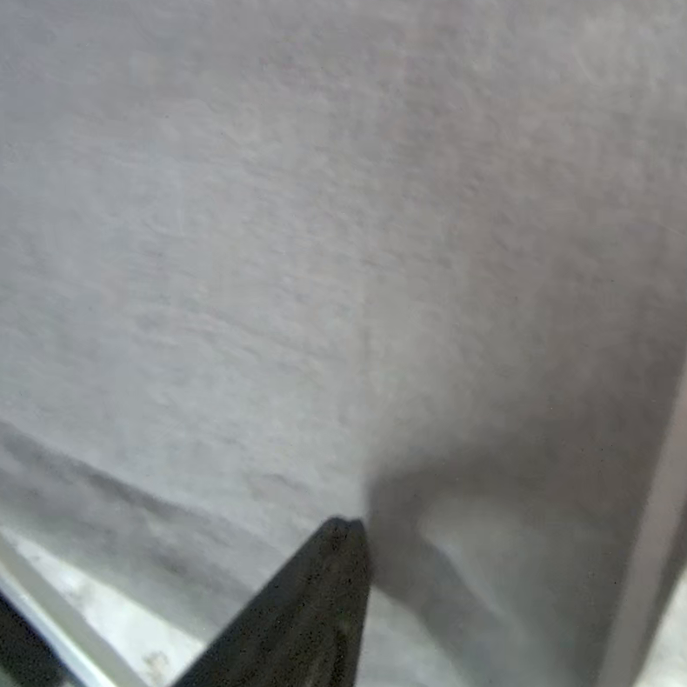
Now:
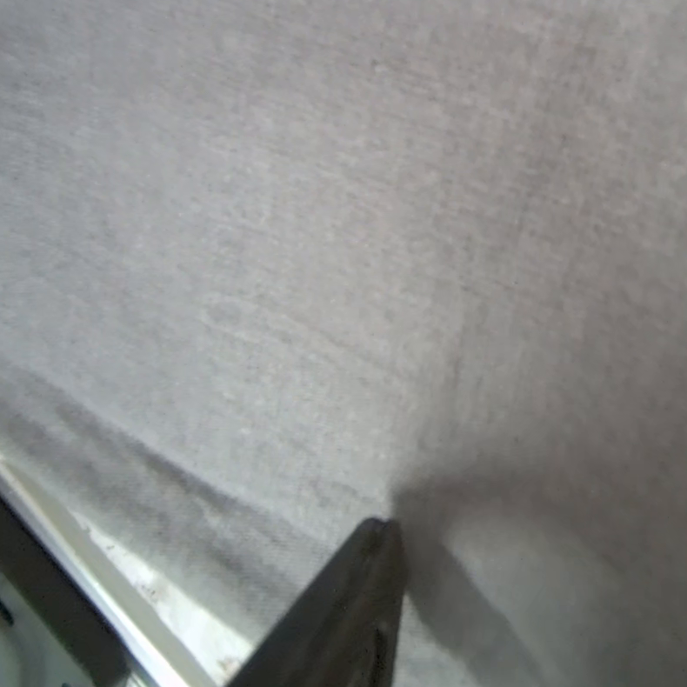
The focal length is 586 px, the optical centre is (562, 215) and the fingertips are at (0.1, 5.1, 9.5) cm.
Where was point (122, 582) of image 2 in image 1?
[50, 592]
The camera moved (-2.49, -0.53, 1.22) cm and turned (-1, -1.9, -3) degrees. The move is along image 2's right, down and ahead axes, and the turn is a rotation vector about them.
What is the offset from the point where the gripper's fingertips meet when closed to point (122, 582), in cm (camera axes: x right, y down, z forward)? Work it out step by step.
Match in image 1: (50, 592)
Lens distortion: small
Without the rotation = (50, 592) rotated by (1, 1.9, 3) degrees = (71, 542)
Disparity in x = 71 - 122 = -51 px
Pixels from centre = 71 - 562 = -491 px
Depth = (focal length · move right - pixels from centre · move ahead) / disparity = (586 · (-2.49) - (-491) · 1.22) / (-51) = (-1459.14 - (-599.02)) / (-51) = -860.12 / (-51) = 16.9 cm
Right of the camera ≈ -12.7 cm
Down from the camera ≈ 9.9 cm
Offset = (right, down, depth) - fingertips = (-12.7, 9.9, 16.9) - (0.1, 5.1, 9.5) = (-12.8, 4.8, 7.4) cm
Would the fingertips close on that exact spot? no
